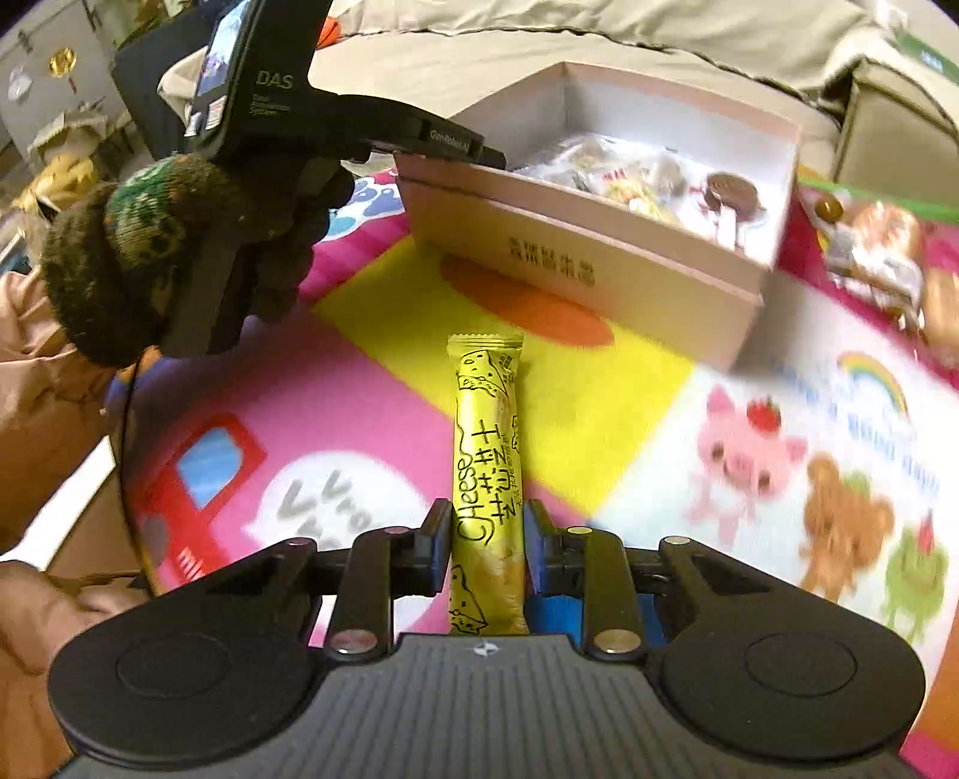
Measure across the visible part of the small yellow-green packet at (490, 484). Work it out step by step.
Real size ≈ 2.2 cm
Edges: (453, 485), (521, 484)
Apparent size = √((521 − 453)² + (485 − 484)²) = 68 px
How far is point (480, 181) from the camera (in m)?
0.21
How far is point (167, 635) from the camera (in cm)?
4.7
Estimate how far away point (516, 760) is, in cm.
3.6
